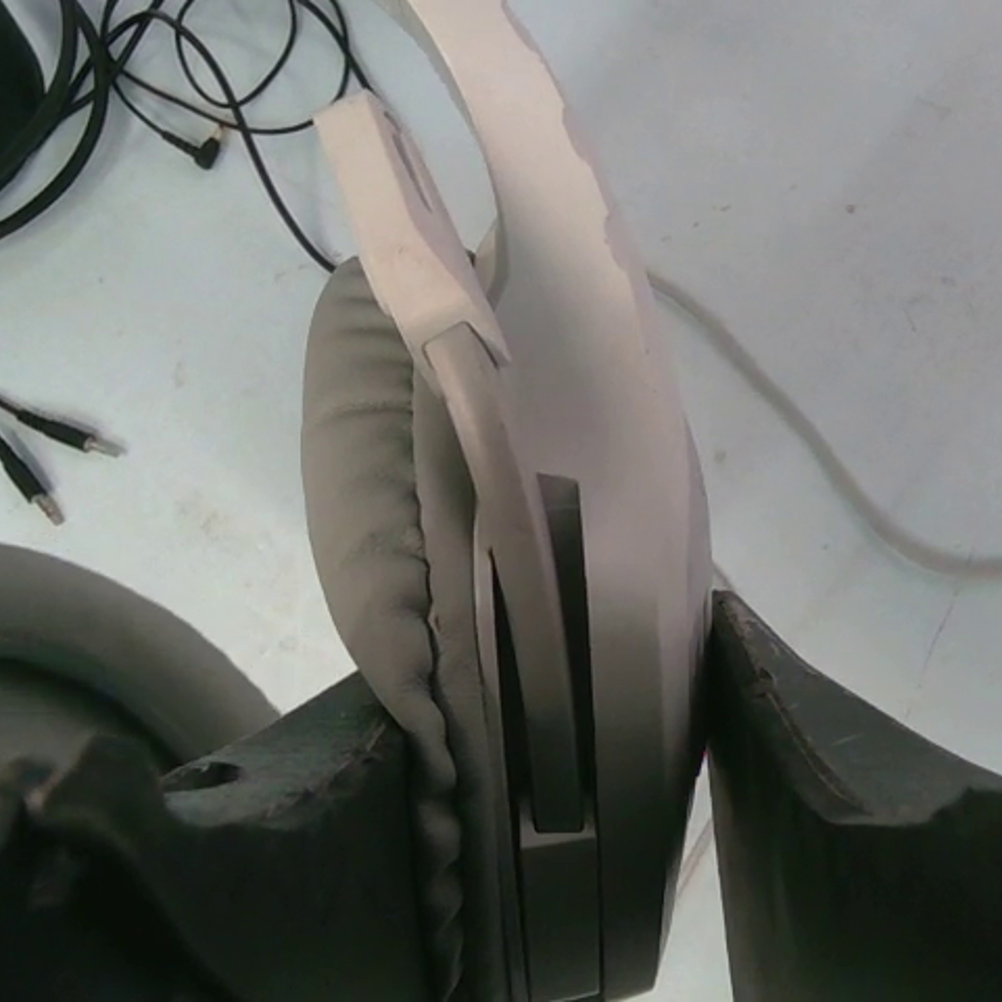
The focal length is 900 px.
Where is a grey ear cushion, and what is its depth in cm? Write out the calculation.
Location: (385, 474)
Edge pixels: (342, 639), (475, 626)
Size in pixels = √((475 - 342)² + (639 - 626)²) = 134 px
Actual size ≈ 1.5 cm
Depth = focal length × actual size / size in pixels = 900 × 1.5 / 134 = 10.1 cm
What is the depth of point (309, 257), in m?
0.40
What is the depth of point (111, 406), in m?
0.38
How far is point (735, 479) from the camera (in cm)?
37.7
